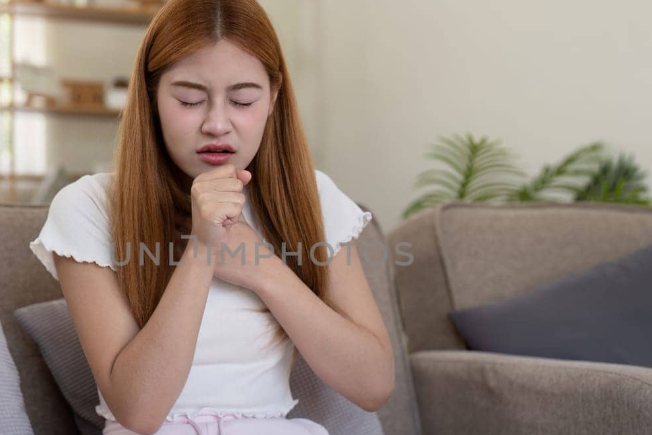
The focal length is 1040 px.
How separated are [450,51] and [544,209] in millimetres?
1653

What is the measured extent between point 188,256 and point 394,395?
641 mm

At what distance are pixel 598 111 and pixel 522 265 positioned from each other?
108 cm

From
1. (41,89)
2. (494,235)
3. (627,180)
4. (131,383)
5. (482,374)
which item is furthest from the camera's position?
(41,89)

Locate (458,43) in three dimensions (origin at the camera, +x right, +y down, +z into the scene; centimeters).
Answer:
(46, -61, 373)

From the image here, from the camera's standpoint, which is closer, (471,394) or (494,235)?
(471,394)

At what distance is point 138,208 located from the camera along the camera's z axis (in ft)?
4.47

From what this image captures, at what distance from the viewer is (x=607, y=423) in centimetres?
152

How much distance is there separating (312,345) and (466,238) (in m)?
0.81

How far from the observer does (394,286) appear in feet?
6.17

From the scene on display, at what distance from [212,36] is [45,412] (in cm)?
62

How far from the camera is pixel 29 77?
15.7 feet

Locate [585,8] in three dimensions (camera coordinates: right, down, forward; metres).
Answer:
(0.75, -0.61, 3.11)

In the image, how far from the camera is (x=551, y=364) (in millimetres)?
1662

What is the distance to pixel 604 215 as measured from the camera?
2247 millimetres

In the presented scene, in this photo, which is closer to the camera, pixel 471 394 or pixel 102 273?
pixel 102 273

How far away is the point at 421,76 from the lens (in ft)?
13.0

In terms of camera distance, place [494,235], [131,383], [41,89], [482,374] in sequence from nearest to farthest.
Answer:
[131,383] < [482,374] < [494,235] < [41,89]

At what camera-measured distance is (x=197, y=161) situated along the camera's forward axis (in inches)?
53.7

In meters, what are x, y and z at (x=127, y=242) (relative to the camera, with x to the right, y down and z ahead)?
(-0.26, 0.03, 1.33)

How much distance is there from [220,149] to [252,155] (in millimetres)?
52

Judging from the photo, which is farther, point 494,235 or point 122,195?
point 494,235

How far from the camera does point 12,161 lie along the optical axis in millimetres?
4875
